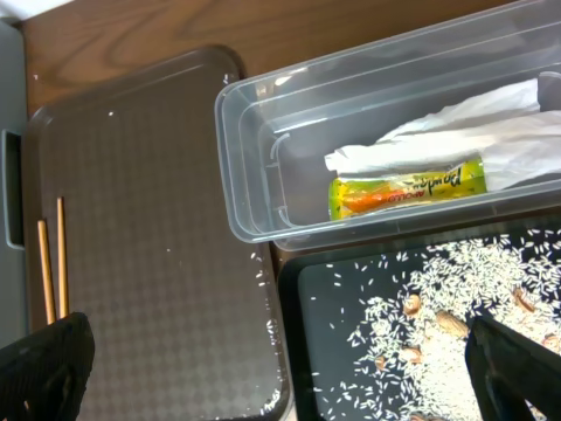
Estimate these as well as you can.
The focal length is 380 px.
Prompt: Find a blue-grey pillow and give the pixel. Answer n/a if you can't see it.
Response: n/a

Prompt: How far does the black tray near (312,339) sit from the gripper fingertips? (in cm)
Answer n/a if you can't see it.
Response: 28.6

